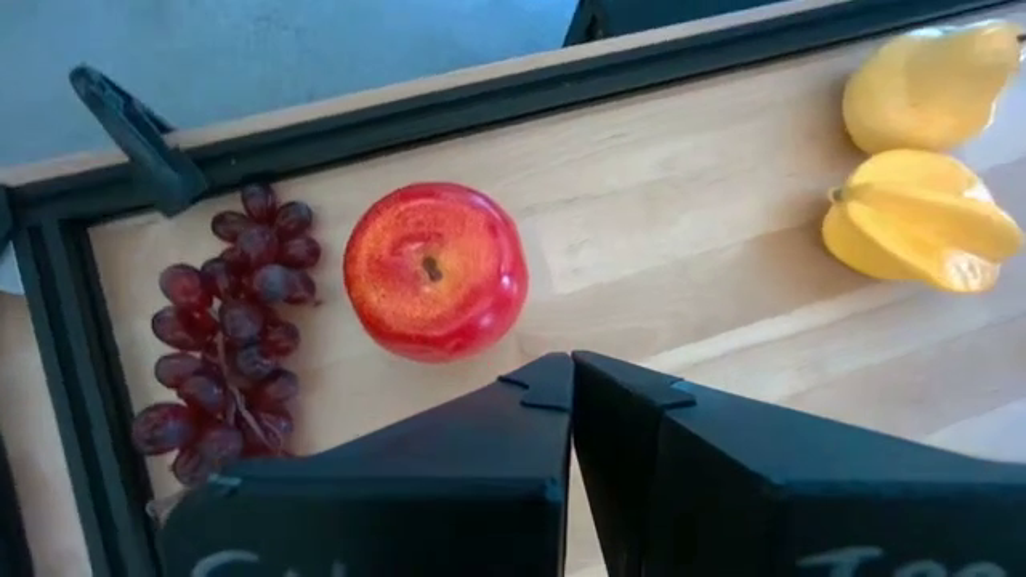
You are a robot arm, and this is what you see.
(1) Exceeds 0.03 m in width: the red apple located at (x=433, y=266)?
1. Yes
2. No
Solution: 1
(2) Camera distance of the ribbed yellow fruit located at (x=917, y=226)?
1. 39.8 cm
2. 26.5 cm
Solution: 2
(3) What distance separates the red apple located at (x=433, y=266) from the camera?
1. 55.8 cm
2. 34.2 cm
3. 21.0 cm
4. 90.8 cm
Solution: 3
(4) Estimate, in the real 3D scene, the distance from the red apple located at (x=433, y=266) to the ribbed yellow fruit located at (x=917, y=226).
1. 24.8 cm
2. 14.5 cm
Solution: 1
